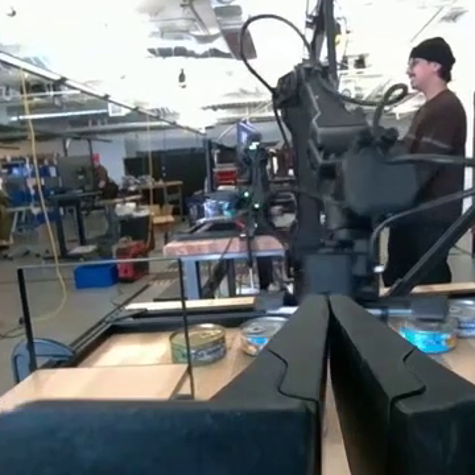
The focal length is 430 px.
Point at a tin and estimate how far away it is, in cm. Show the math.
Location: (260, 329)
Edge pixels: (242, 349), (270, 317)
Size in the image = sqrt((270 - 242)^2 + (349 - 317)^2) = 43 px
Physical size ≈ 7.0 cm
Depth = focal length * physical size / size in the image = 430 * 7.0 / 43 = 70.0 cm
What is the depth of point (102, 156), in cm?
463.9
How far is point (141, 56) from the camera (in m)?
4.319
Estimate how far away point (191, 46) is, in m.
4.320
